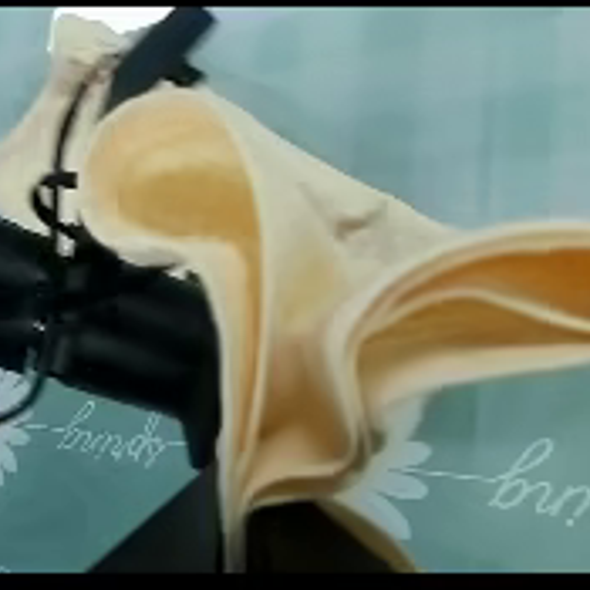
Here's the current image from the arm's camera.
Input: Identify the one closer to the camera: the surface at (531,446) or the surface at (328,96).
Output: surface at (531,446)
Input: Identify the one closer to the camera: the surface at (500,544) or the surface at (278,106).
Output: surface at (500,544)
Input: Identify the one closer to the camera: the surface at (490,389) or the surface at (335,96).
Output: surface at (490,389)
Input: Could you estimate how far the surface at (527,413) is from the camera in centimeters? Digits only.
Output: 40.2
